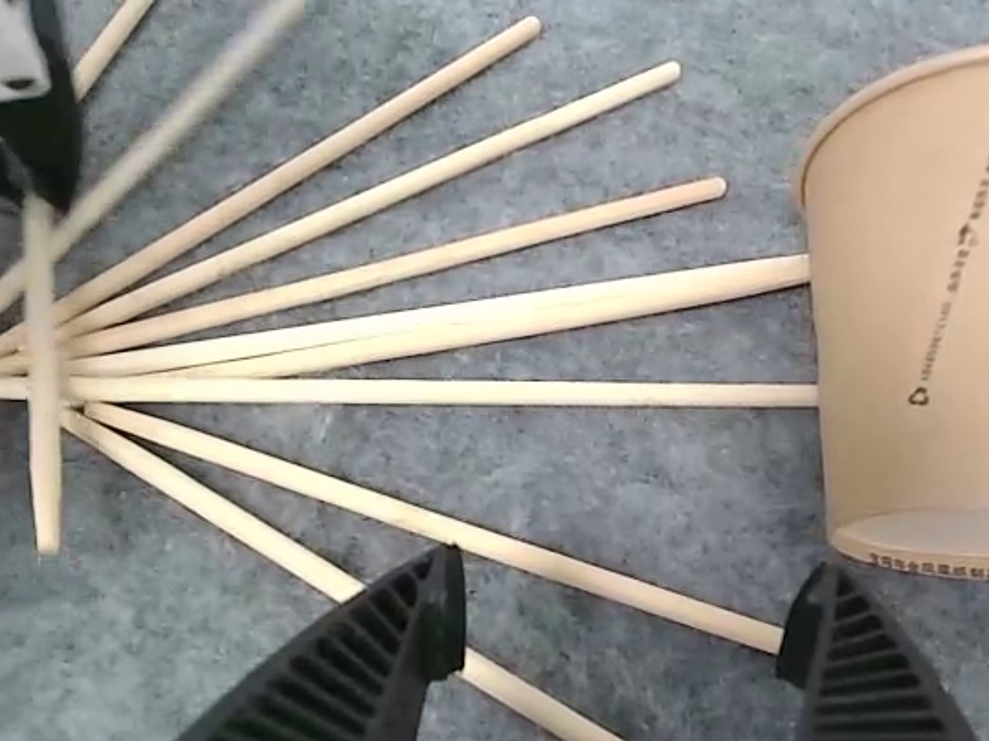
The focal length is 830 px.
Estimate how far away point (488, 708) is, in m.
0.160
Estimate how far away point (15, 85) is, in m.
0.163
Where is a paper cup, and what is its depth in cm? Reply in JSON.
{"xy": [951, 312], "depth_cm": 13.9}
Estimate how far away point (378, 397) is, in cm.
18.6
